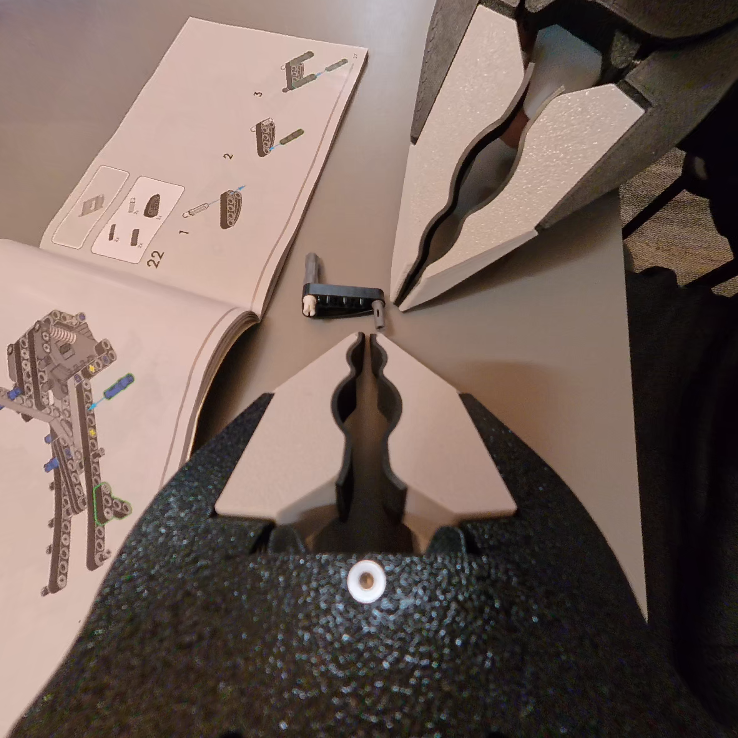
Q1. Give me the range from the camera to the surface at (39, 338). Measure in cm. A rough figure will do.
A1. Approximately 13 centimeters.

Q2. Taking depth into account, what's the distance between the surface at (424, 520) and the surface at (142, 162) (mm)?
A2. Approximately 239 millimeters.

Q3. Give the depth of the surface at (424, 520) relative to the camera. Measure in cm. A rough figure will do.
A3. Approximately 7 centimeters.

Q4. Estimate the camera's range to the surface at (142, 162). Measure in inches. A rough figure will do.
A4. Approximately 7 inches.

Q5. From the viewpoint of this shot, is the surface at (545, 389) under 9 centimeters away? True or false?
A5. False.

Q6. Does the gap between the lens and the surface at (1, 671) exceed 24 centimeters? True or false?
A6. False.

